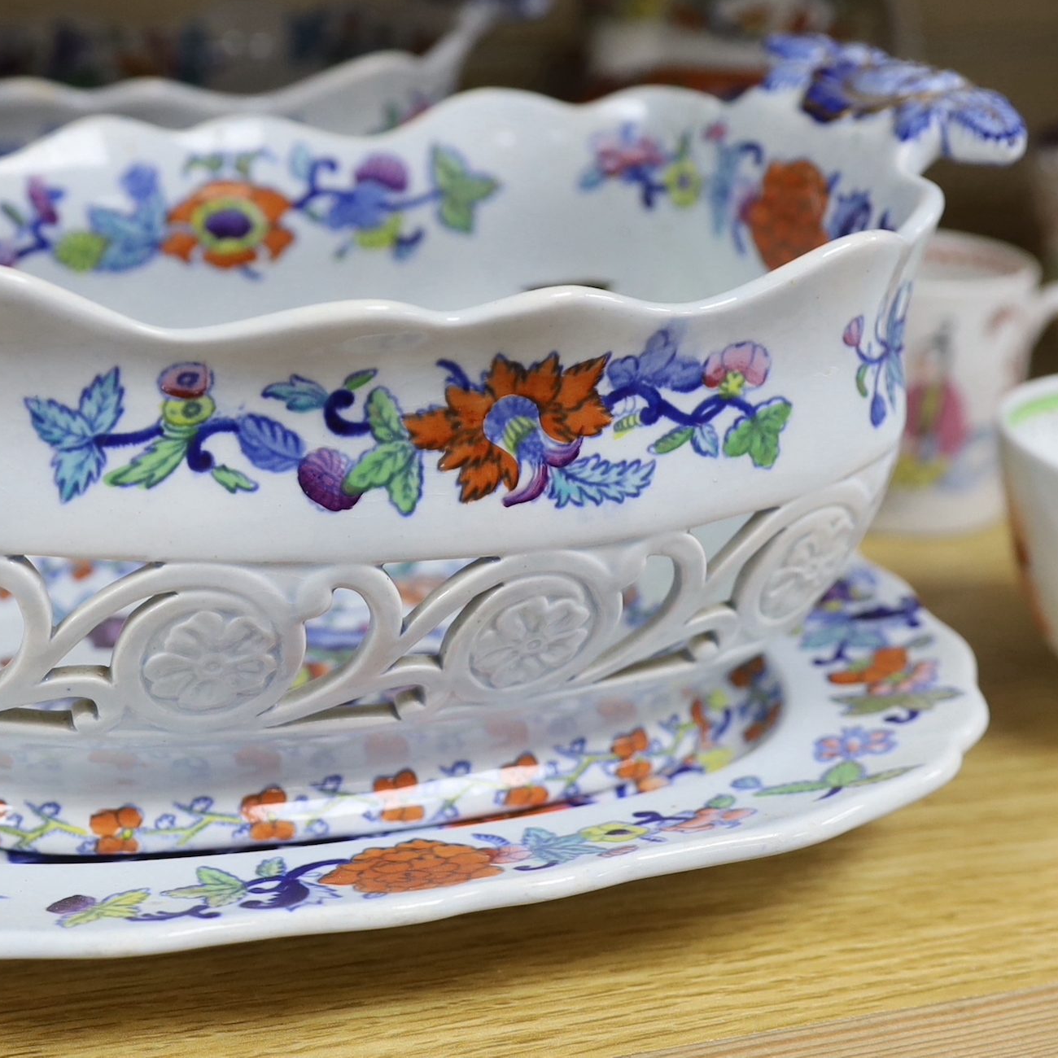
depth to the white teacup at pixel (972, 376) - 569 millimetres
